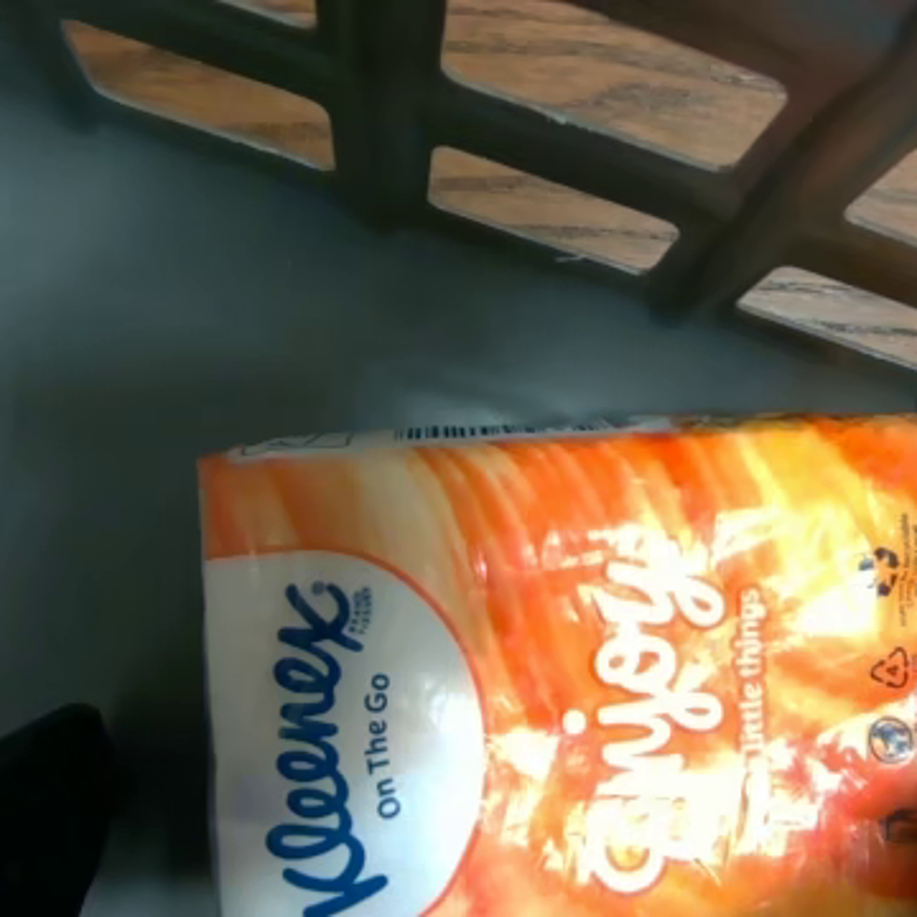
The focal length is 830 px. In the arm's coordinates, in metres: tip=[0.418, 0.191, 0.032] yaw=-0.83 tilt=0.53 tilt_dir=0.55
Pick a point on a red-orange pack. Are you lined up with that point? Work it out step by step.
Red-orange pack: pixel (582, 704)
Where the gripper would land: (521, 753)
Error right in the picture ≈ 0.004 m
Error up in the picture ≈ 0.010 m
Picture right, in the arm's axes = (cos(yaw), sin(yaw)) = (cos(-0.83), sin(-0.83)) = (0.675, -0.738)
Picture up, in the arm's axes = (-sin(yaw), cos(yaw)) = (0.738, 0.675)
Move = error right * picture right + error up * picture up = 0.004 * (0.675, -0.738) + 0.010 * (0.738, 0.675) = (0.010, 0.004) m
Target = tip + move = (0.418, 0.191) + (0.010, 0.004) = (0.428, 0.195) m
Length of the move = sqrt(0.010^2 + 0.004^2) = 0.011 m
Lined up (within 0.02 m)? 0.011 < 0.02, so yes
